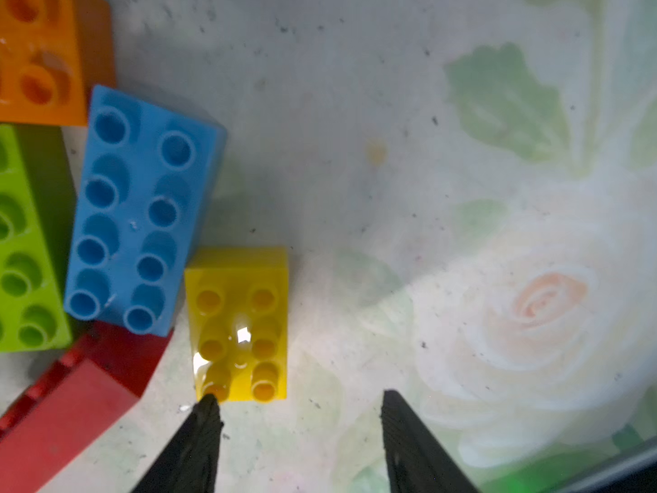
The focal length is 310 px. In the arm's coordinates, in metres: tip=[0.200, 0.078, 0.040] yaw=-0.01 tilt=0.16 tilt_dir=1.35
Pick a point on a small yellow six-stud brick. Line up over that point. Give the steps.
Small yellow six-stud brick: pixel (238, 326)
Spot straight below the gripper: (292, 336)
Offset right in the picture ≈ -0.018 m
Offset up in the picture ≈ 0.018 m
Picture right, in the arm's axes = (cos(yaw), sin(yaw)) = (cos(-0.01), sin(-0.01)) = (1.000, -0.010)
Picture up, in the arm's axes = (-sin(yaw), cos(yaw)) = (0.010, 1.000)
Move = offset right · picture right + offset up · picture up = -0.018 · (1.000, -0.010) + 0.018 · (0.010, 1.000) = (-0.018, 0.018) m
Target = tip + move = (0.200, 0.078) + (-0.018, 0.018) = (0.182, 0.096) m
Distance to move = √((-0.018)² + 0.018²) = 0.025 m
Lined up to begin with (within 0.02 m)? 0.025 ≥ 0.02, so no
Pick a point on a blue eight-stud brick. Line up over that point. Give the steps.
Blue eight-stud brick: pixel (140, 212)
Spot straight below the gripper: (292, 336)
Offset right in the picture ≈ -0.045 m
Offset up in the picture ≈ 0.055 m
Picture right, in the arm's axes = (cos(yaw), sin(yaw)) = (cos(-0.01), sin(-0.01)) = (1.000, -0.010)
Picture up, in the arm's axes = (-sin(yaw), cos(yaw)) = (0.010, 1.000)
Move = offset right · picture right + offset up · picture up = -0.045 · (1.000, -0.010) + 0.055 · (0.010, 1.000) = (-0.044, 0.055) m
Target = tip + move = (0.200, 0.078) + (-0.044, 0.055) = (0.156, 0.133) m
Distance to move = √((-0.044)² + 0.055²) = 0.070 m
Lined up to begin with (within 0.02 m)? 0.070 ≥ 0.02, so no
